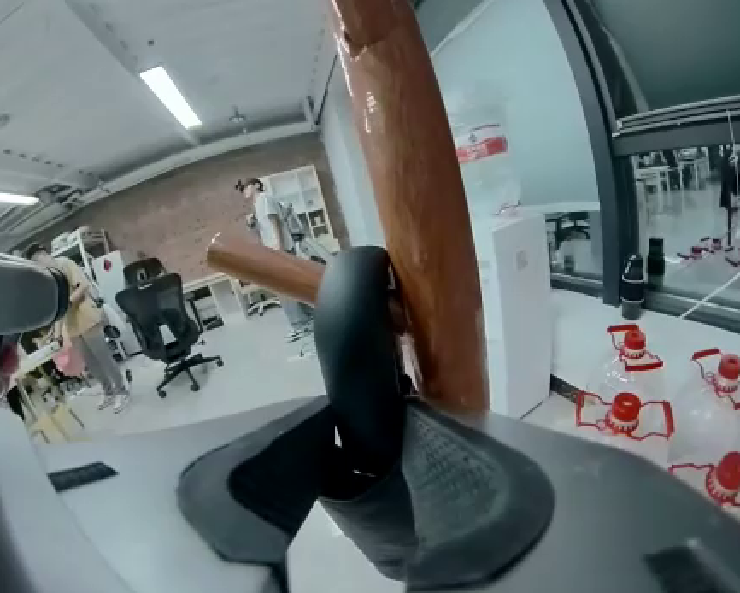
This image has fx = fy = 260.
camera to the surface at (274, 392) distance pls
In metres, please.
Approx. 1.76 m
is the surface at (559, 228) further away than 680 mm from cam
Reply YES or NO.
YES
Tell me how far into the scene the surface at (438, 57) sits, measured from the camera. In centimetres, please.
Approx. 133 cm
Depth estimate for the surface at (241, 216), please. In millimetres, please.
Approx. 3653 mm
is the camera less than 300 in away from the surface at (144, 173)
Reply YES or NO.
YES
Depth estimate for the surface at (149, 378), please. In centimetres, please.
Approx. 227 cm
